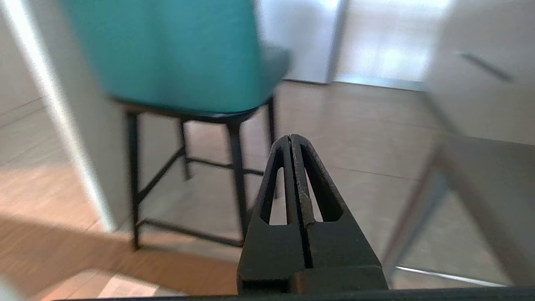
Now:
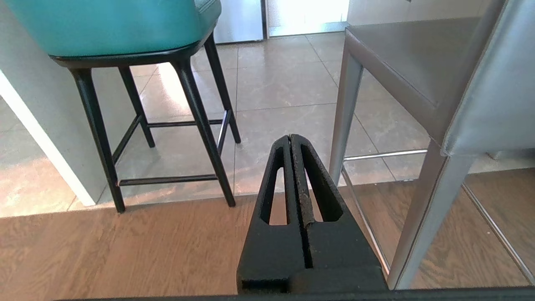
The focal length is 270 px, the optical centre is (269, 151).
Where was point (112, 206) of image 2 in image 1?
[128, 240]
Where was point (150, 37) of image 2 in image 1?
[204, 98]
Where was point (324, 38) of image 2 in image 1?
[394, 95]
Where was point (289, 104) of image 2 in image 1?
[340, 165]
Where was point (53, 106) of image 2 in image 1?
[99, 130]
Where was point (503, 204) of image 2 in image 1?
out of view
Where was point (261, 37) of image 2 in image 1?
[325, 81]
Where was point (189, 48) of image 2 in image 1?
[245, 114]
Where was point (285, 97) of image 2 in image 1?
[338, 155]
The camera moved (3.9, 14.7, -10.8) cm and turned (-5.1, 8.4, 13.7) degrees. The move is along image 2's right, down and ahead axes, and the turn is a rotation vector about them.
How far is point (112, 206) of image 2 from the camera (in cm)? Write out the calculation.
Same point in image 1: (128, 240)
Lens distortion: small
Corrected for the turn = (128, 240) rotated by (5.1, -8.4, -13.7) degrees = (104, 258)
Disparity in y = 258 − 206 = 52 px
Pixels from centre = 258 − 151 = 107 px
Depth = (focal length × move down − pixels from centre × move ahead) ÷ disparity = (270 × 14.7 − 107 × (-10.8)) ÷ 52 = (3969 − (-1155.6)) ÷ 52 = 5124.6 ÷ 52 = 98.6 cm
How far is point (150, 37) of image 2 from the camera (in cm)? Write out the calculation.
Same point in image 1: (204, 98)
Lens distortion: small
Corrected for the turn = (204, 98) rotated by (5.1, -8.4, -13.7) degrees = (144, 93)
Disparity in y = 93 − 37 = 56 px
Pixels from centre = 93 − 151 = -58 px
Depth = (focal length × move down − pixels from centre × move ahead) ÷ disparity = (270 × 14.7 − (-58) × (-10.8)) ÷ 56 = (3969 − 626.4) ÷ 56 = 3342.6 ÷ 56 = 59.7 cm
